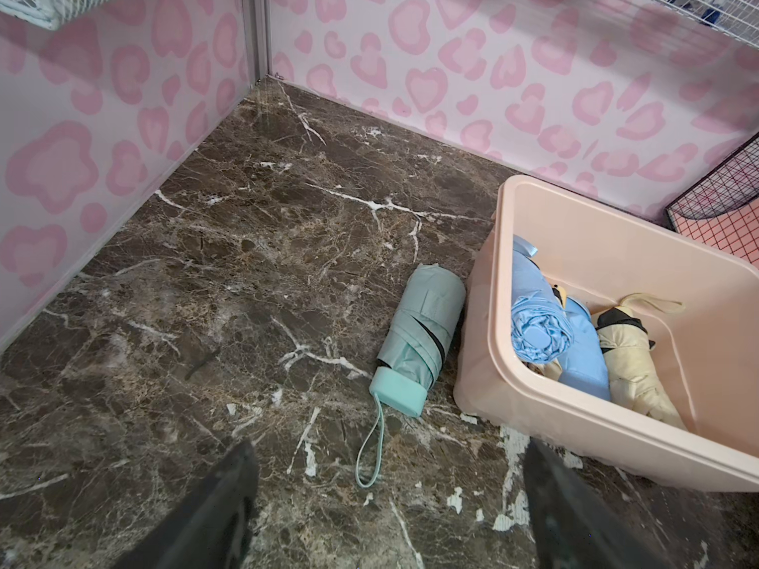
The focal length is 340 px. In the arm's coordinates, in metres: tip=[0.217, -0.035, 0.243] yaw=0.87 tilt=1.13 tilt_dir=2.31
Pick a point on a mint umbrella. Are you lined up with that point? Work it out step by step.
Mint umbrella: pixel (418, 332)
Going straight down, the gripper lands at: (311, 509)
Gap right in the picture ~ 0.086 m
Gap up in the picture ~ 0.139 m
Picture right, in the arm's axes = (cos(yaw), sin(yaw)) = (cos(0.87), sin(0.87)) = (0.645, 0.764)
Picture up, in the arm's axes = (-sin(yaw), cos(yaw)) = (-0.764, 0.645)
Move = gap right * picture right + gap up * picture up = 0.086 * (0.645, 0.764) + 0.139 * (-0.764, 0.645) = (-0.051, 0.155) m
New position = tip + move = (0.217, -0.035) + (-0.051, 0.155) = (0.166, 0.120) m
Length of the move = sqrt((-0.051)**2 + 0.155**2) = 0.163 m
Lined up (within 0.02 m)? 0.163 >= 0.02, so no
